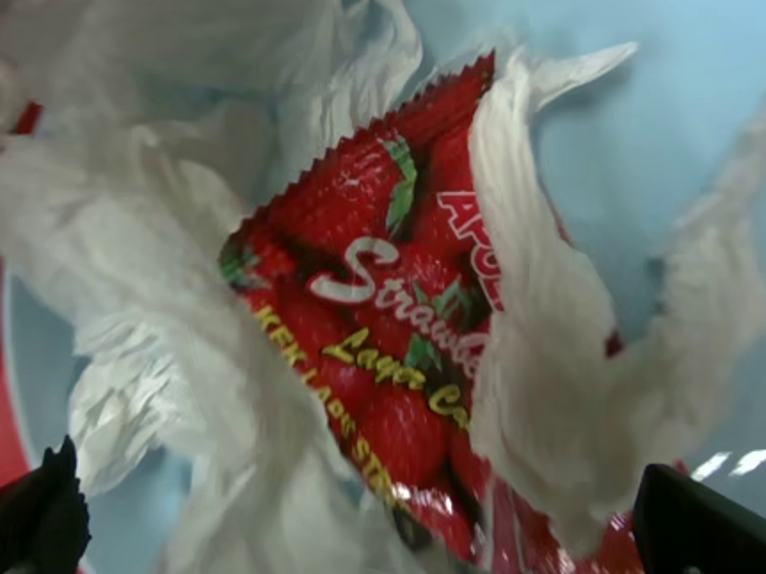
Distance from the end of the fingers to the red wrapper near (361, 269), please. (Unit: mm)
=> about 37 millimetres
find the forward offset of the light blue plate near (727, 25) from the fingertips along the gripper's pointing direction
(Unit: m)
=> about 0.039 metres
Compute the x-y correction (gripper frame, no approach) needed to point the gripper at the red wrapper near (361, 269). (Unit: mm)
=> 1 millimetre right, then 34 millimetres up
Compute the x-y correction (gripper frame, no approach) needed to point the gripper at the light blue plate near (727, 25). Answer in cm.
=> 6.5 centimetres right, then 7.0 centimetres up
